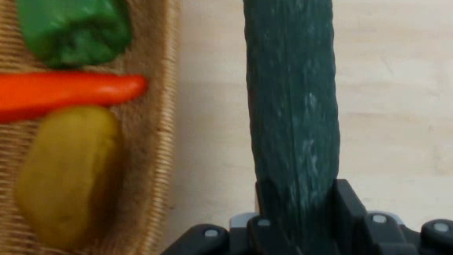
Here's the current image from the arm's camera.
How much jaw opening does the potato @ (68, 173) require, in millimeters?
59 millimeters
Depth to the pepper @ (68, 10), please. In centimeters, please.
30.0 centimeters
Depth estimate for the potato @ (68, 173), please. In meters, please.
0.283 meters
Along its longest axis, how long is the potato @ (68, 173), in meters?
0.090 meters
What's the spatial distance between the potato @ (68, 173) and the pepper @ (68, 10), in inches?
4.0 inches
